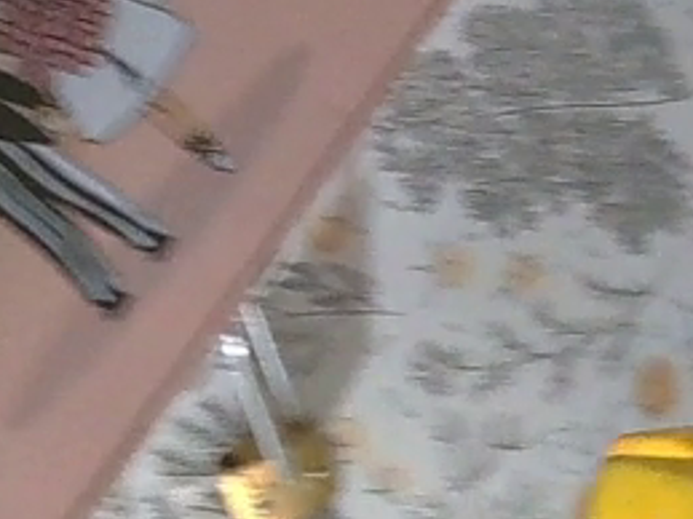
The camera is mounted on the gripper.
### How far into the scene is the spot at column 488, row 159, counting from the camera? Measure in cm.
~36.6 cm

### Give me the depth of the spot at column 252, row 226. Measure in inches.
~8.5 in

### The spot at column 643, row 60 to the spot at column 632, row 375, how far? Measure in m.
~0.126 m

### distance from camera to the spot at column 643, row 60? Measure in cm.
~41.8 cm

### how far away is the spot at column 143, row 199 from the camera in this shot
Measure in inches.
~8.0 in

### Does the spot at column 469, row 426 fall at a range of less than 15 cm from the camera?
Nope

